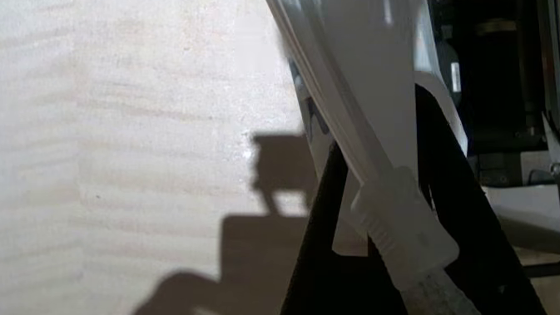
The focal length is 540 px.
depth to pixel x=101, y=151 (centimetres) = 25
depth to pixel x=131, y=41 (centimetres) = 24
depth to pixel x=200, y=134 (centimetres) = 24
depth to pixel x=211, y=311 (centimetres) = 25
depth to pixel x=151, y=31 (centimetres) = 24
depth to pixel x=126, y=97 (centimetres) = 24
